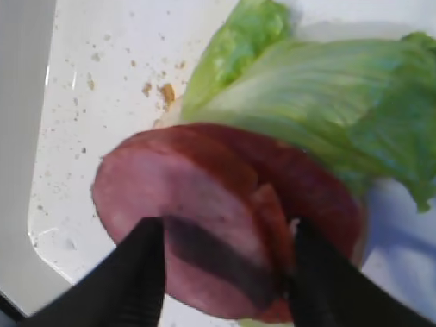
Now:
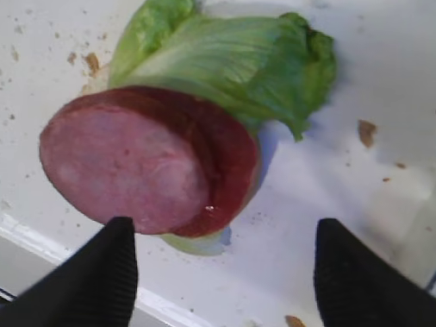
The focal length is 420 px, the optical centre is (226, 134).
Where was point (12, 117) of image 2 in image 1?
[84, 151]
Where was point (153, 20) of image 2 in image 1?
[234, 43]
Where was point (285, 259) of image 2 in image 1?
out of view
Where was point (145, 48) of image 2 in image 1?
[222, 78]
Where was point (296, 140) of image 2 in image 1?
[420, 209]
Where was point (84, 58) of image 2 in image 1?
[160, 89]
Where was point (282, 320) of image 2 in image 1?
out of view
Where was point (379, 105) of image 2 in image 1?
out of view
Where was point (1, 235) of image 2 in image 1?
[64, 276]
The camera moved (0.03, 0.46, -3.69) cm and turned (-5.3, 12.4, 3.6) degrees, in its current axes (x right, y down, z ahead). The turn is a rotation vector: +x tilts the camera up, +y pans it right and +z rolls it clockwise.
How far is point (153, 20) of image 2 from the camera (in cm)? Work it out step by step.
In image 1: (234, 43)
Lens distortion: small
Corrected for the turn = (234, 43) rotated by (5.3, -12.4, -3.6) degrees = (134, 1)
Parallax in x = 134 - 153 = -19 px
Pixels from centre = 134 - 226 = -92 px
Depth = (focal length * move right - pixels from centre * move ahead) / parallax = (420 * 0.03 - (-92) * (-3.69)) / (-19) = (12.6 - 339.48) / (-19) = -326.88 / (-19) = 17.2 cm
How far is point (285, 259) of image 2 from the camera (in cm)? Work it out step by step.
In image 1: out of view, so can't triangulate
Depth by eye ~ 19.8 cm
